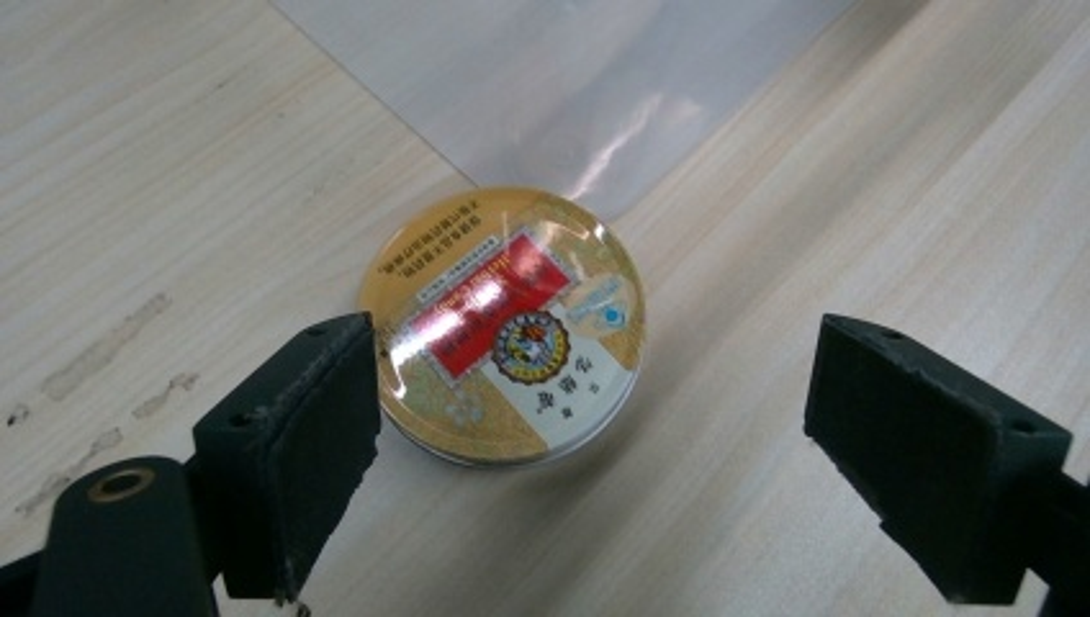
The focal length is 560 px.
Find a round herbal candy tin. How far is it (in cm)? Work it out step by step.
Location: (502, 294)
Edge pixels: (477, 190), (537, 459)
Span in pixels = sqrt((537 - 477)**2 + (459 - 190)**2) = 276 px
Real span ~ 6.9 cm
Distance from the camera = focal length * real span / span in pixels = 560 * 6.9 / 276 = 14.0 cm
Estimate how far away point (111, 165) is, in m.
0.178
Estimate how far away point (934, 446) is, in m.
0.070
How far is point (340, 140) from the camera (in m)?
0.180
